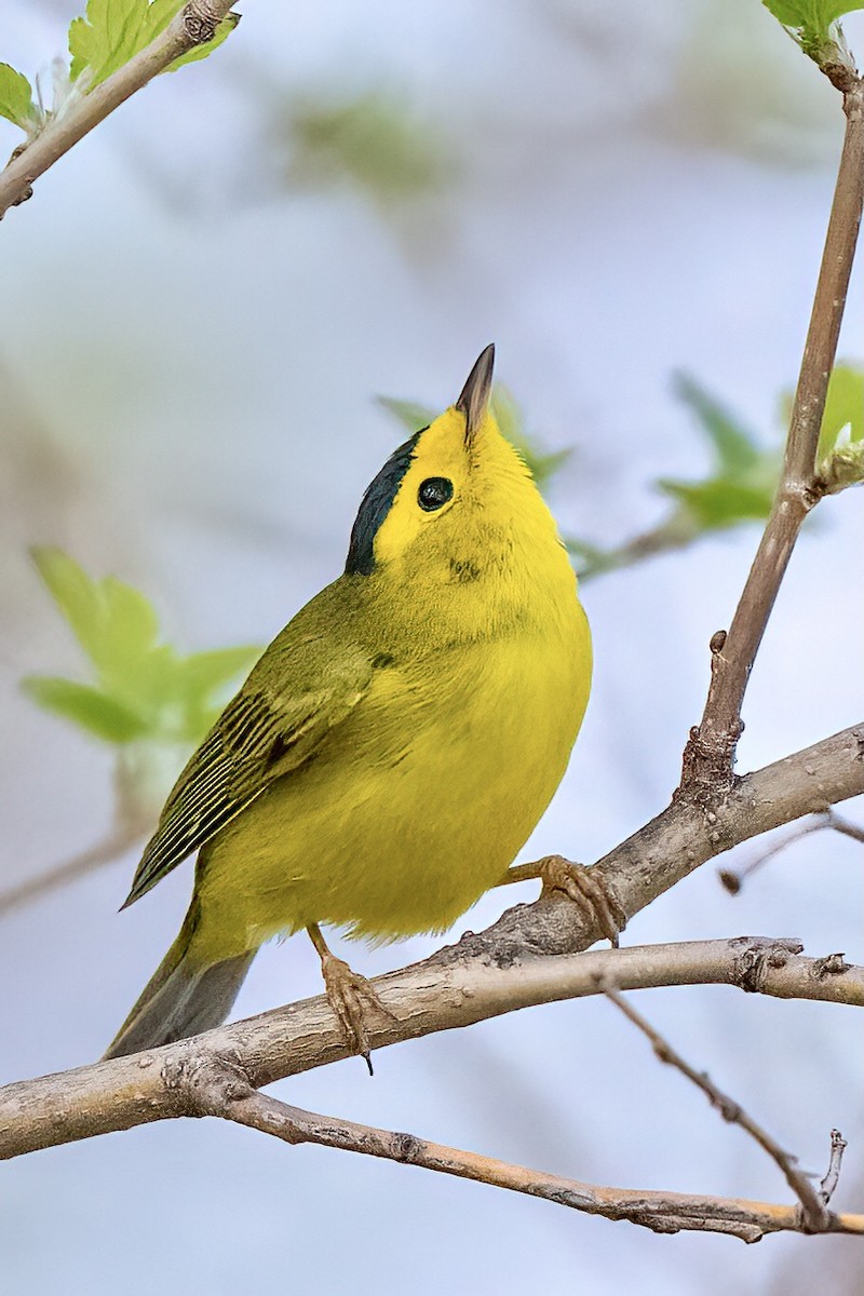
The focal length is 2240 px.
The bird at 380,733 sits 278 mm from the camera.
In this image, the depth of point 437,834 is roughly 275 mm.
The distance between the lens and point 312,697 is 287 mm.
